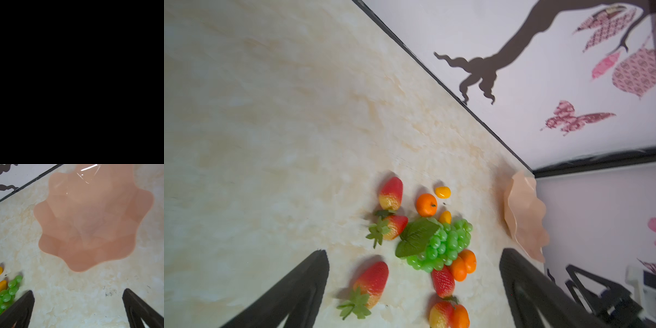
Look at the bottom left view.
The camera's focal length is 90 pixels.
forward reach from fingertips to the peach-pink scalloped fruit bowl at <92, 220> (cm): 20
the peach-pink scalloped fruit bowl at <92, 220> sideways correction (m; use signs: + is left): -0.04
